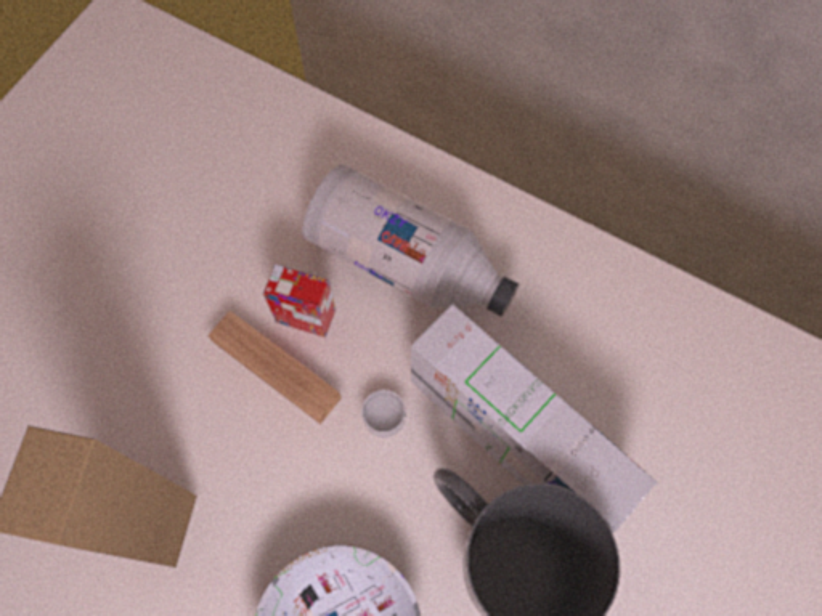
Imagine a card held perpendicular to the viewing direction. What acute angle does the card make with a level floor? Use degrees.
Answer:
About 21°
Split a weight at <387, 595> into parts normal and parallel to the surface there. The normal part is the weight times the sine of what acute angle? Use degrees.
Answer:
About 31°
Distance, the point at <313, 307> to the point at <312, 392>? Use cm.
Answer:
About 7 cm
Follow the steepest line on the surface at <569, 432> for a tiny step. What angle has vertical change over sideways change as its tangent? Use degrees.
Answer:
About 0°
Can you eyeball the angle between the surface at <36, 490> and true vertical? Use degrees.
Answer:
About 90°
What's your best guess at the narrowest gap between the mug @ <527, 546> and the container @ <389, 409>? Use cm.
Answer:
About 6 cm
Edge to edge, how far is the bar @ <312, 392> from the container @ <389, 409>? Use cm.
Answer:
About 2 cm
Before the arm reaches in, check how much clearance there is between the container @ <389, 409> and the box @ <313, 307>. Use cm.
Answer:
About 6 cm
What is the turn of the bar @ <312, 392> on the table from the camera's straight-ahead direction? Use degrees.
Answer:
About 53°
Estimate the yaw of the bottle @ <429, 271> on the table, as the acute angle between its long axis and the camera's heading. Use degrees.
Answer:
About 60°
